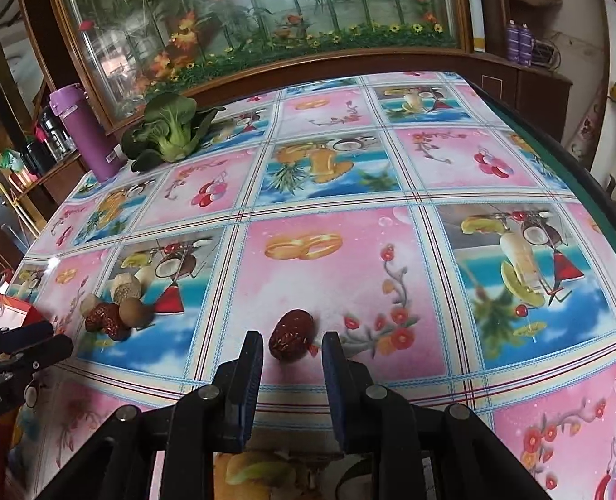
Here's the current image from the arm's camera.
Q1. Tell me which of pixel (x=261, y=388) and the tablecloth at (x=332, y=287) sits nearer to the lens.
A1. Pixel (x=261, y=388)

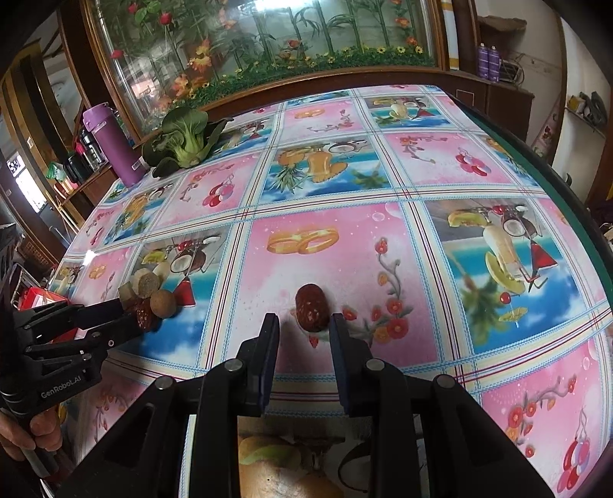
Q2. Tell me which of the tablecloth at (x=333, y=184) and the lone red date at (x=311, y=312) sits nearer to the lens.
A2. The lone red date

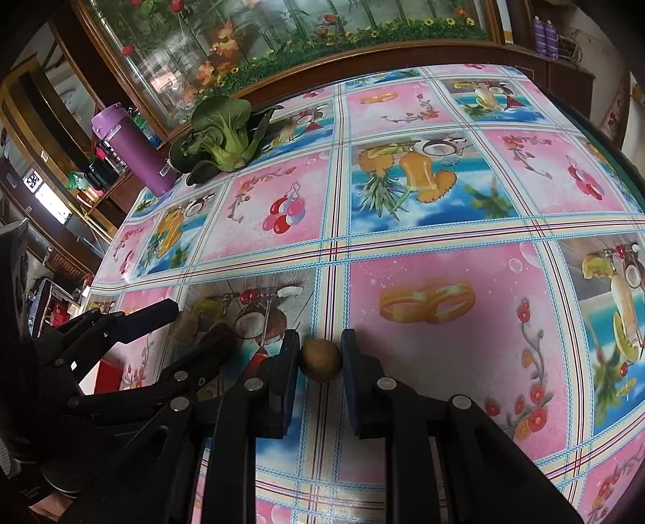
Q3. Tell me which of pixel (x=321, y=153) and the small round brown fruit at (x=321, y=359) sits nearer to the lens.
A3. The small round brown fruit at (x=321, y=359)

